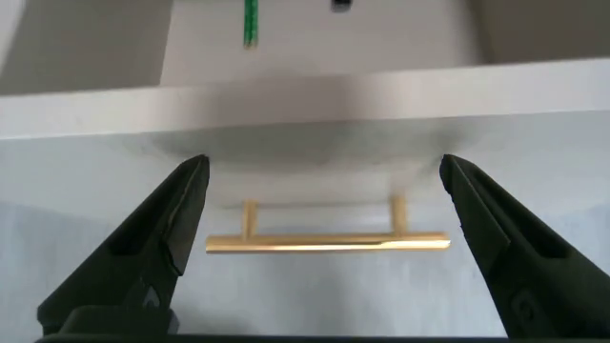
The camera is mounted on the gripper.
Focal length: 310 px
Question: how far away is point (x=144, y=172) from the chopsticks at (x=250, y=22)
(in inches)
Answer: roughly 10in

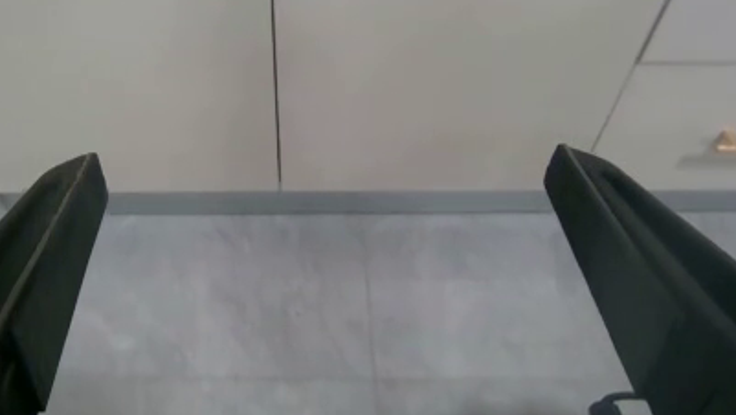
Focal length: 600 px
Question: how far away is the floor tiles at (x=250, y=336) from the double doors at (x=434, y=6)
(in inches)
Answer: roughly 20in

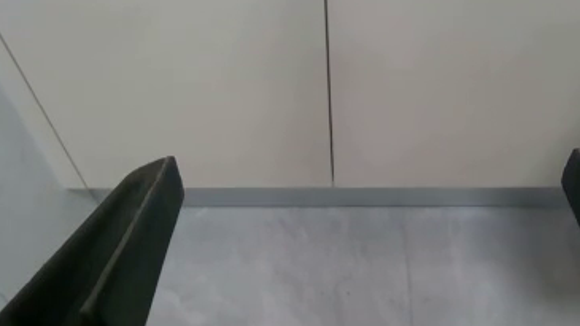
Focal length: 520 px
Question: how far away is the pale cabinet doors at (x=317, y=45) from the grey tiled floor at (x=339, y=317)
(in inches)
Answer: roughly 17in

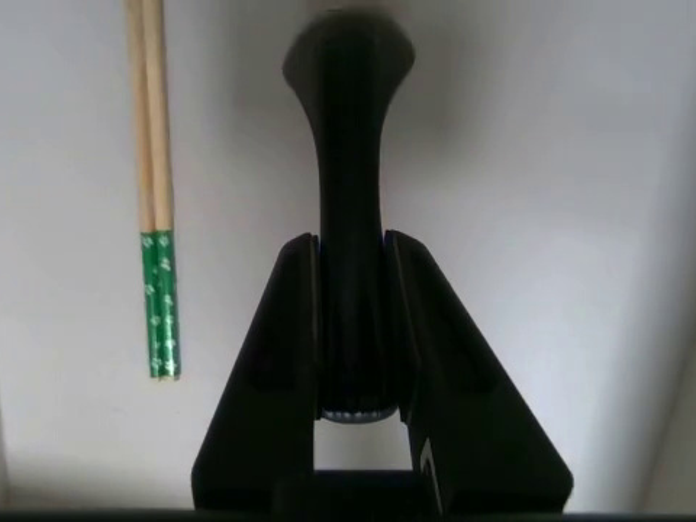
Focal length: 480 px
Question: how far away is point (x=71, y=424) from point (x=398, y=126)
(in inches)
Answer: roughly 9in

